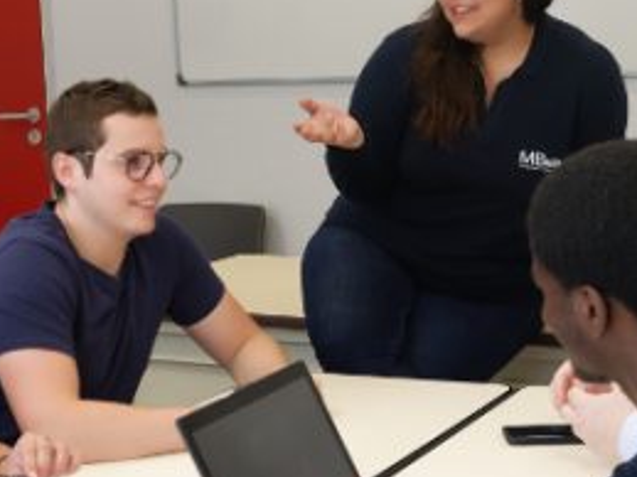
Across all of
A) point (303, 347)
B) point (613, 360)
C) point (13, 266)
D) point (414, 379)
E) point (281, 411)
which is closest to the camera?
point (613, 360)

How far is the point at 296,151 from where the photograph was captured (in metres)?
5.21

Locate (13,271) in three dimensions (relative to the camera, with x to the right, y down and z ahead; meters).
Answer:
(-0.48, 0.05, 2.34)

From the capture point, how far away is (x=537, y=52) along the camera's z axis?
289 centimetres

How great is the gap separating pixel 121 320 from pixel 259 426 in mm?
821

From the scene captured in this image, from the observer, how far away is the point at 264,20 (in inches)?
202

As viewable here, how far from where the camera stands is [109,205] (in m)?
2.46

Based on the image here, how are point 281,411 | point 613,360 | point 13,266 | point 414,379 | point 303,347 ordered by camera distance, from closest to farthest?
point 613,360 → point 281,411 → point 13,266 → point 414,379 → point 303,347

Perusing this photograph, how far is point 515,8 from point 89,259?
0.99 metres

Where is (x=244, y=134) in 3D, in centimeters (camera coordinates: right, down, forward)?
(-26, -37, 527)

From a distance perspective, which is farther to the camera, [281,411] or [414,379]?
[414,379]

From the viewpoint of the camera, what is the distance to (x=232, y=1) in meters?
5.20

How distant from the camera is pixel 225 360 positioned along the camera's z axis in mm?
2766

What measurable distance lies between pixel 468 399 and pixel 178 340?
3.14 ft

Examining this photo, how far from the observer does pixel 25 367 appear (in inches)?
89.2

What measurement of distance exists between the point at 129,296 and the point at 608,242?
55.4 inches

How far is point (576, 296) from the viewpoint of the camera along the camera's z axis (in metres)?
1.30

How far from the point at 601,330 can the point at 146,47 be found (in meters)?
4.30

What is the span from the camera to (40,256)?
2.36 metres

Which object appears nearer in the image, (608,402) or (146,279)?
(608,402)

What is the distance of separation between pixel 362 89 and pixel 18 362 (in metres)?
1.01

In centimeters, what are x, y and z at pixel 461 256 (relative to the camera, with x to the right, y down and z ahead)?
(28, 4, 291)

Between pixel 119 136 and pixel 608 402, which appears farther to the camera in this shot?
pixel 119 136
